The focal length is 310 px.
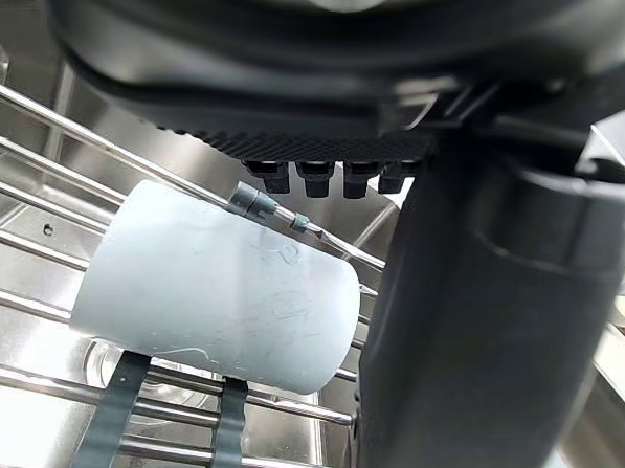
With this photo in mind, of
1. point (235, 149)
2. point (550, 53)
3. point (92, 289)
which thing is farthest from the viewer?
point (92, 289)

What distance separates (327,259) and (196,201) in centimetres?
6.7

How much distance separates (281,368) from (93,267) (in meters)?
0.084

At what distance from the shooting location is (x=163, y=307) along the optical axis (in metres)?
0.123

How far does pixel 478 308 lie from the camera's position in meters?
0.046

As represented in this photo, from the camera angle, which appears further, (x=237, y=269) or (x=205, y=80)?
(x=237, y=269)

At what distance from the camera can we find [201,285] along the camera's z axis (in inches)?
5.00

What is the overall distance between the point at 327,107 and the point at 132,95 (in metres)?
0.033

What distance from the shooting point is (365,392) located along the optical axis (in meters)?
0.066

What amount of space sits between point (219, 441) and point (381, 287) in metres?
0.108

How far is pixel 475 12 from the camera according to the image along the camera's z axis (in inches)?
1.52

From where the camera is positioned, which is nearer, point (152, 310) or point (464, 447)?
point (464, 447)

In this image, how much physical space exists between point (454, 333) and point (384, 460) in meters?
0.032

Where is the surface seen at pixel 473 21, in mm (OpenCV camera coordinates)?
(20, -27, 39)

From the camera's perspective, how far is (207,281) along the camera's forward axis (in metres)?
0.128

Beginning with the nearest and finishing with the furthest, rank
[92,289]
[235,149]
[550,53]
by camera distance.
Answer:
[550,53] < [235,149] < [92,289]

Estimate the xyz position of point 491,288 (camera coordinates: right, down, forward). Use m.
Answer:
(0.026, 0.008, 0.045)

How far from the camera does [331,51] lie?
0.044 meters

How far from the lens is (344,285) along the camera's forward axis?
0.154 meters

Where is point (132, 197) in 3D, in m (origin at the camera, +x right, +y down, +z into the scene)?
(-0.071, -0.014, 0.128)

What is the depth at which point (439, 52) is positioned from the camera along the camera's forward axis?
4.3 centimetres

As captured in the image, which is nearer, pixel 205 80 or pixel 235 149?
pixel 205 80

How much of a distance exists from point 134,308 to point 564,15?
0.140 metres
